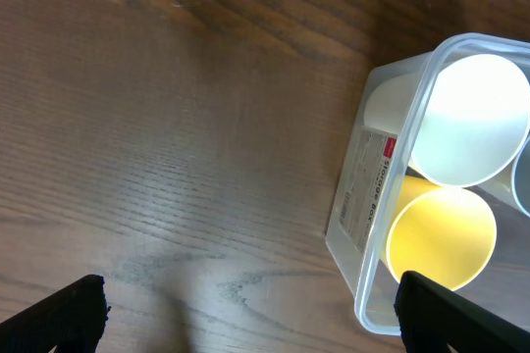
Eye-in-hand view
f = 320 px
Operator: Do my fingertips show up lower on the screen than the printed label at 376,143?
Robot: yes
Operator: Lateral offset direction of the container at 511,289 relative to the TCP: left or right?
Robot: right
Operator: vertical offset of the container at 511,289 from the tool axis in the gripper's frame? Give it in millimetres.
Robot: 182 mm down
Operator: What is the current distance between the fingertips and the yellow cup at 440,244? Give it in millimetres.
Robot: 204 mm
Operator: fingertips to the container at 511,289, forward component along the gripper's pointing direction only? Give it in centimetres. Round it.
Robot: 18 cm
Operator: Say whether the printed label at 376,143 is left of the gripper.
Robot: no
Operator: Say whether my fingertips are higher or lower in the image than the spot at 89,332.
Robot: higher
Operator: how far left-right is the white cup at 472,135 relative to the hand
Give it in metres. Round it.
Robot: 0.14 m right
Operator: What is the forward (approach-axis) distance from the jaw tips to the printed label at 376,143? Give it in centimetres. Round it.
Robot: 13 cm
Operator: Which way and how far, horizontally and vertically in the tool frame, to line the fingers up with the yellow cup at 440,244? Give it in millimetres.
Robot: 146 mm right, 77 mm down
